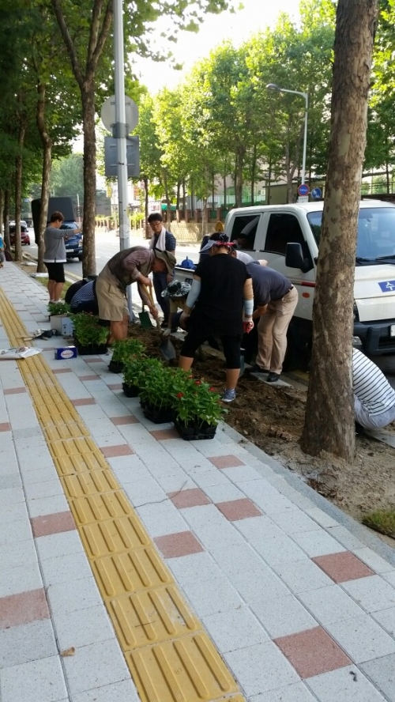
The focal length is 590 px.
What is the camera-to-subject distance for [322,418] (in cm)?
445

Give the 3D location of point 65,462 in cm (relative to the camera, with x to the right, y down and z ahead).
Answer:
(-98, 82, 438)

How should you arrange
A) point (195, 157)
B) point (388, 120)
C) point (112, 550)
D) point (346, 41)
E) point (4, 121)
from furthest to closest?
point (195, 157), point (388, 120), point (4, 121), point (346, 41), point (112, 550)

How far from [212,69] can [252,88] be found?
4.02 metres

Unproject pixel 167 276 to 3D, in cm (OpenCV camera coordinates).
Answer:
(-43, -108, 861)

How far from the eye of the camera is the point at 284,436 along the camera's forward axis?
195 inches

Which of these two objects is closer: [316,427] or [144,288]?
[316,427]

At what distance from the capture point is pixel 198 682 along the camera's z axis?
2.26 metres

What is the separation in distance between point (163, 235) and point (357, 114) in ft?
19.1

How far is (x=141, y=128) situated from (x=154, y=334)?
44.8 m

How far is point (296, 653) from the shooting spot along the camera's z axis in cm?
242

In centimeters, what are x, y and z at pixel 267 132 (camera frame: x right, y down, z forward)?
(396, -1238, 3366)

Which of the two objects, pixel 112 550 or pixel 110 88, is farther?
pixel 110 88

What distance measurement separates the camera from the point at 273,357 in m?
7.02

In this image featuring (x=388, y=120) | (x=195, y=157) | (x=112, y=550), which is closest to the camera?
(x=112, y=550)

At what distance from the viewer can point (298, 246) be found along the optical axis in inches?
266

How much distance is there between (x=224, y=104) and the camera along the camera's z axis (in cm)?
3384

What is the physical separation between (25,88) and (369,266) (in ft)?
52.2

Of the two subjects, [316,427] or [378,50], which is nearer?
[316,427]

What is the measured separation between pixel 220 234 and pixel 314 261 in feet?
5.19

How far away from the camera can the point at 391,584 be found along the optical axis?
291 centimetres

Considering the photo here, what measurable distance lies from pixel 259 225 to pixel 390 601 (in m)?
6.01

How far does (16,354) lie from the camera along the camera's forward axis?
25.5ft
